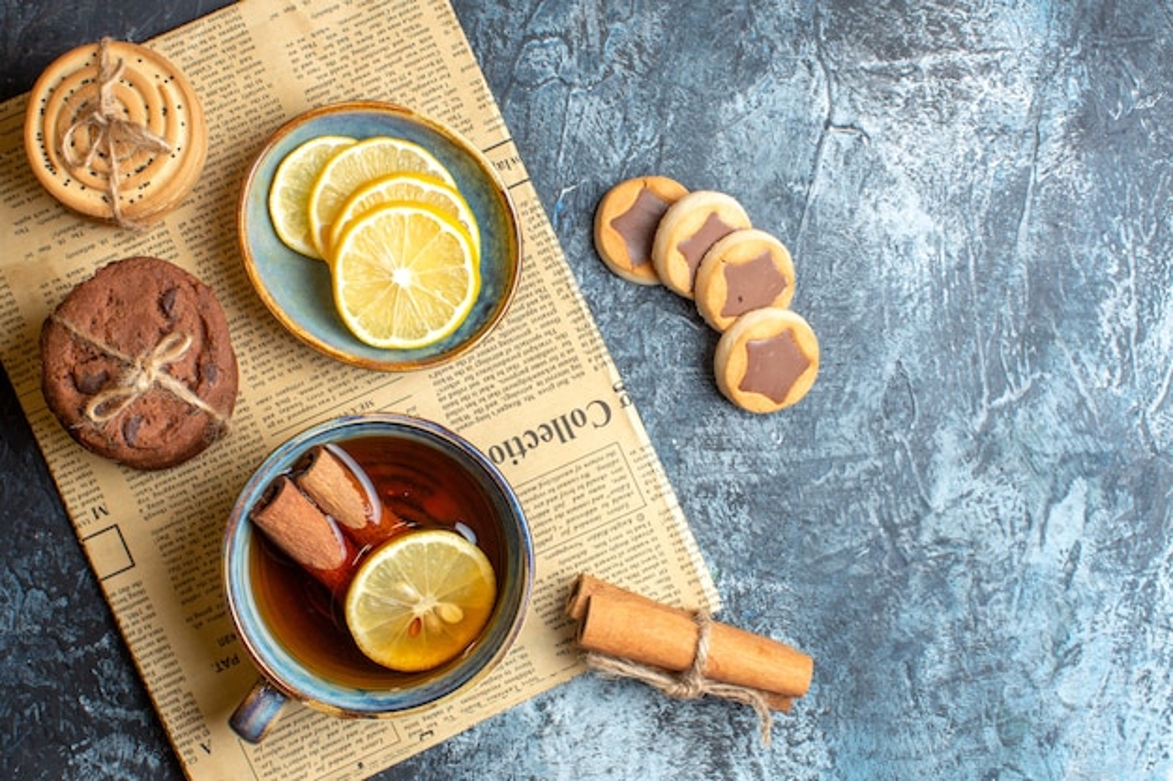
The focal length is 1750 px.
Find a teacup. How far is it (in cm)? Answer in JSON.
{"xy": [310, 613], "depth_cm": 59.0}
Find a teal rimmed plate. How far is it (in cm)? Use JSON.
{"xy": [311, 278], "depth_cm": 61.4}
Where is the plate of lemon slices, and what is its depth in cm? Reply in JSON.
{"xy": [377, 236], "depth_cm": 59.1}
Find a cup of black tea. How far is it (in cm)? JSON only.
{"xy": [351, 549], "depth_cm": 58.9}
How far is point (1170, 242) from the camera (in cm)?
67.3
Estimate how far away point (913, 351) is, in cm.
66.1
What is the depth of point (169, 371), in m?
0.59
